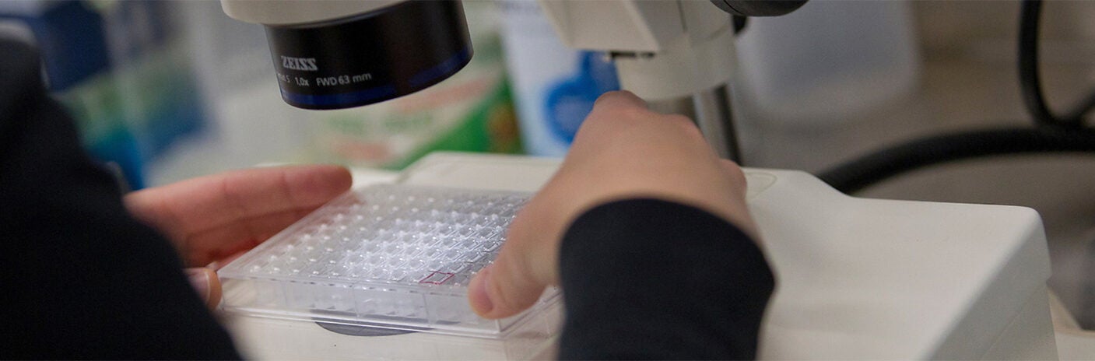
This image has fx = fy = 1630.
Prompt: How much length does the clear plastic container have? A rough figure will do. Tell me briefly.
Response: At full length, the clear plastic container measures close to 12cm.

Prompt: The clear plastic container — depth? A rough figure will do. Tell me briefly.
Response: The distance from the camera to the clear plastic container is 58cm.

